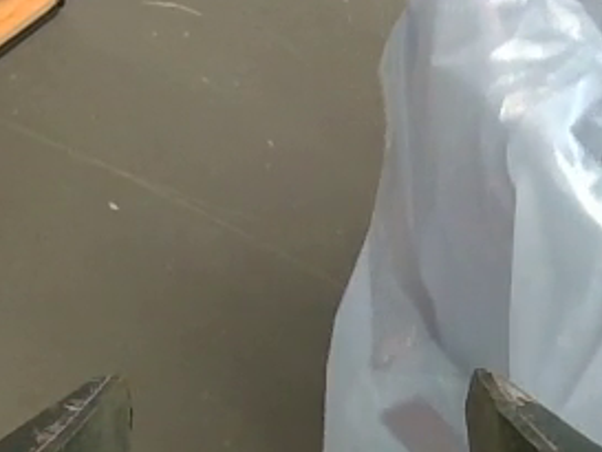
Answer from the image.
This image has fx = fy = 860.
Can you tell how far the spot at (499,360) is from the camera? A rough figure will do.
around 0.21 m

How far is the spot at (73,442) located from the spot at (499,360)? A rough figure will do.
around 0.13 m

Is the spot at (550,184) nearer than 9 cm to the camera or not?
no

